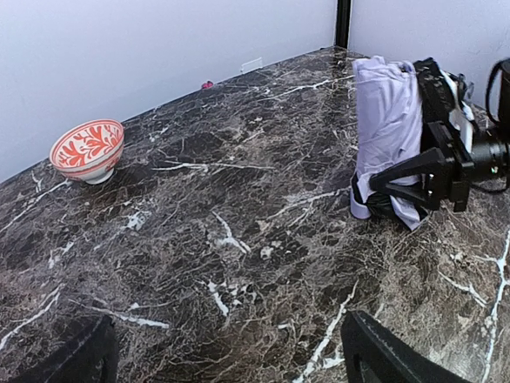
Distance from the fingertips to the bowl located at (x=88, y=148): 40.8 centimetres.
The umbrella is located 22.6 centimetres from the end effector's fingertips.
